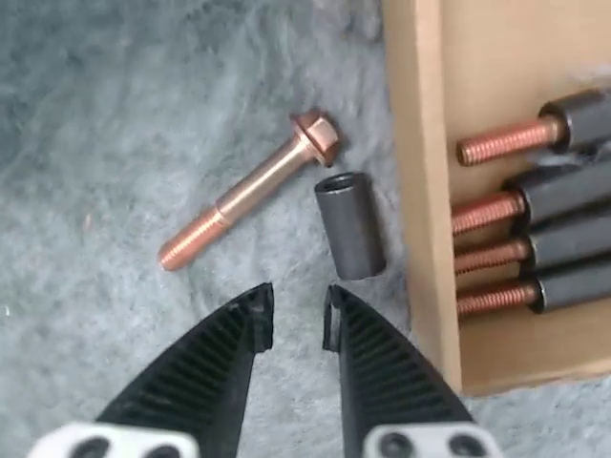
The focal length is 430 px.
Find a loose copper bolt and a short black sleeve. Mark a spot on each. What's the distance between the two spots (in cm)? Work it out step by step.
Loose copper bolt: at (253, 191), depth: about 13.9 cm
Short black sleeve: at (350, 224), depth: about 14.0 cm
Difference in the image plane: about 3.3 cm
Depth difference = 14.0 - 13.9 = 0.1 cm
Total distance = sqrt(difference in the image plane^2 + depth difference^2) = sqrt(3.3^2 + 0.1^2) = 3.3 cm
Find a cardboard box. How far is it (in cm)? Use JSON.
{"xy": [420, 191], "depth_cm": 12.1}
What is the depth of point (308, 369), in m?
0.172
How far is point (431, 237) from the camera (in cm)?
11.8
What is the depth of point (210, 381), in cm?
9.0
